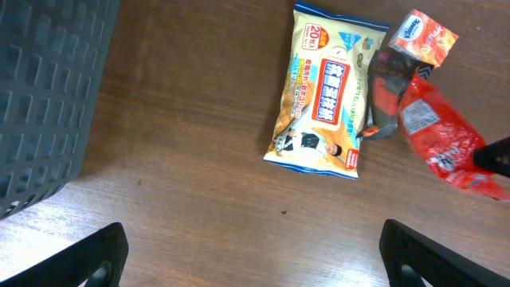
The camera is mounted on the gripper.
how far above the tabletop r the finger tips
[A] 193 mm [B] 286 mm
B
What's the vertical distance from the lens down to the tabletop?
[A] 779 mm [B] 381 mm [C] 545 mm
B
